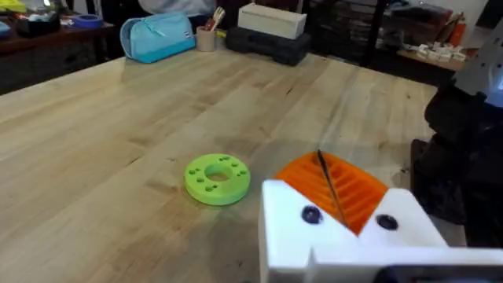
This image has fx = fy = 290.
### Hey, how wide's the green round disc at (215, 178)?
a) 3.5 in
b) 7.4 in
a)

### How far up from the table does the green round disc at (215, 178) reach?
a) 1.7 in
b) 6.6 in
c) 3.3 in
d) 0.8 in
d)

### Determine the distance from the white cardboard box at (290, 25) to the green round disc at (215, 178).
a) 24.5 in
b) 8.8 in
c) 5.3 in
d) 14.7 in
a)

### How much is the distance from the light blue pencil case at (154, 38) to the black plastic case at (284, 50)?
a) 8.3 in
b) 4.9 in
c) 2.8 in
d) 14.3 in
d)

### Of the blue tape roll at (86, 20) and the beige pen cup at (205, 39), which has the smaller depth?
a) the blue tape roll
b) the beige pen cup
b)

